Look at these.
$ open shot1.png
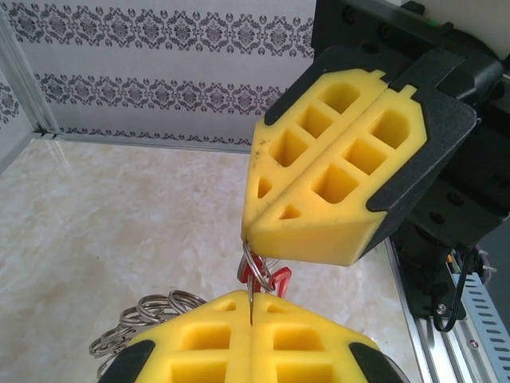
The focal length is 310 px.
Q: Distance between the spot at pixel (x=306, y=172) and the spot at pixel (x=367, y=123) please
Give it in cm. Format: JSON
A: {"estimate_cm": 2.3}
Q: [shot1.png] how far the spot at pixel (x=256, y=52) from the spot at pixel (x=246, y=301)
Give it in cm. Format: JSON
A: {"estimate_cm": 59.5}
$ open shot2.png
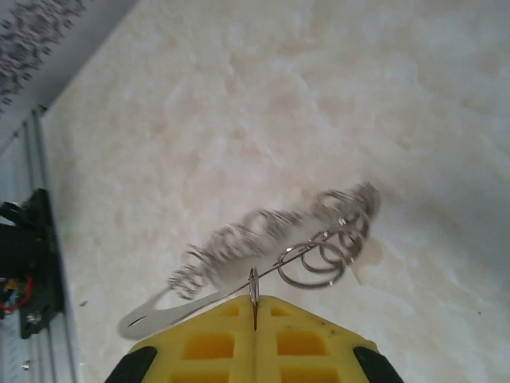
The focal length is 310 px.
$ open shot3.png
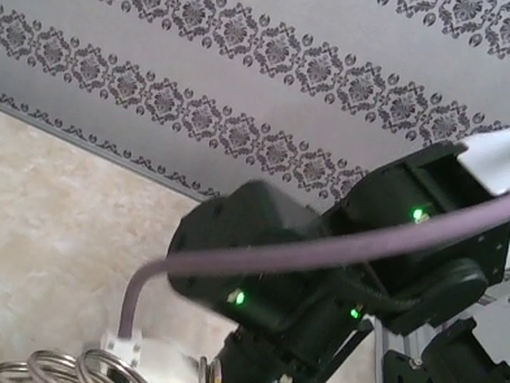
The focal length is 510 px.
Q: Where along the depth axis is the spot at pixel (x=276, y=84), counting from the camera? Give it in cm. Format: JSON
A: {"estimate_cm": 71.0}
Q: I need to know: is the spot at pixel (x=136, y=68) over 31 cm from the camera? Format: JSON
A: {"estimate": true}
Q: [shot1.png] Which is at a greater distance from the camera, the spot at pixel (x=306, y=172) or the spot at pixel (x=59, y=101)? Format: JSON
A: {"estimate": "spot at pixel (x=59, y=101)"}
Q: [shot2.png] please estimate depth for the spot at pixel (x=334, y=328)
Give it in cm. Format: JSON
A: {"estimate_cm": 7.1}
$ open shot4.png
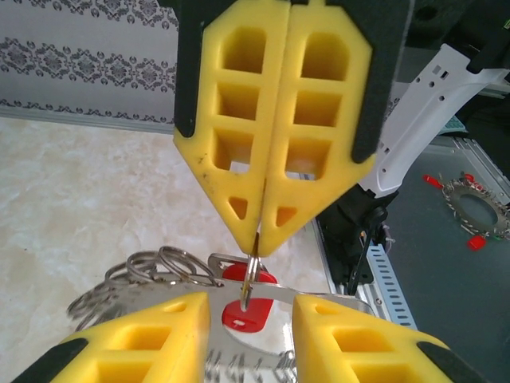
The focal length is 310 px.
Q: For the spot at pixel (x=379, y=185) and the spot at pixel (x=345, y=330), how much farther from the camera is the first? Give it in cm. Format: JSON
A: {"estimate_cm": 35.8}
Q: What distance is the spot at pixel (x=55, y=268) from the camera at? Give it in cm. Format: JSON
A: {"estimate_cm": 42.3}
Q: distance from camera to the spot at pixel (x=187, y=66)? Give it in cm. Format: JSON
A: {"estimate_cm": 7.8}
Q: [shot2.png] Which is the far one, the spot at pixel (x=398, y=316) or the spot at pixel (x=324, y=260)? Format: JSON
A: {"estimate": "spot at pixel (x=324, y=260)"}
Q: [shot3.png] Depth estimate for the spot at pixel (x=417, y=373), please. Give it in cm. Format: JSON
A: {"estimate_cm": 58.3}
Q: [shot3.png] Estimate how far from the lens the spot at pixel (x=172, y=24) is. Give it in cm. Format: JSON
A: {"estimate_cm": 69.5}
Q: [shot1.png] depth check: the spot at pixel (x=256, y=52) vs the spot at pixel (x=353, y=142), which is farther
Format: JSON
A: {"estimate": "spot at pixel (x=256, y=52)"}
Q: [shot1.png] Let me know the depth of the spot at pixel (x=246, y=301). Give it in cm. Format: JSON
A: {"estimate_cm": 8.4}
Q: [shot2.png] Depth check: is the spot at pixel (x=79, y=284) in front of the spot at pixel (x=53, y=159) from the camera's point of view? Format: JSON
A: {"estimate": true}
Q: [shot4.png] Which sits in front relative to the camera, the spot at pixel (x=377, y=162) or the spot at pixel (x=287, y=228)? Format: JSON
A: {"estimate": "spot at pixel (x=287, y=228)"}
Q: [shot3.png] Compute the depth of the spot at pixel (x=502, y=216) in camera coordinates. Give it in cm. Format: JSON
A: {"estimate_cm": 22.9}
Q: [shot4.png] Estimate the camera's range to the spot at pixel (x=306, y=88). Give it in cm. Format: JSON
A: {"estimate_cm": 7.5}
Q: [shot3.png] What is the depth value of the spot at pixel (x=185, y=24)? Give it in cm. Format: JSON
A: {"estimate_cm": 69.2}
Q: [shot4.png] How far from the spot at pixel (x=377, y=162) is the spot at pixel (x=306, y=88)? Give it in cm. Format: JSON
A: {"estimate_cm": 38.7}
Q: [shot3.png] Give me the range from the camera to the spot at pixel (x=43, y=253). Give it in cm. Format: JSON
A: {"estimate_cm": 52.3}
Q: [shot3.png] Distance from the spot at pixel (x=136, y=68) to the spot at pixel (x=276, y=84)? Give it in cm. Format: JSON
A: {"estimate_cm": 20.1}
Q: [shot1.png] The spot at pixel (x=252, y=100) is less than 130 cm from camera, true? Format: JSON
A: {"estimate": true}
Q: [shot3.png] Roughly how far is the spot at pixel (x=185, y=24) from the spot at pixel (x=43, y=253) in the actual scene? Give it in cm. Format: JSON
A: {"estimate_cm": 35.8}
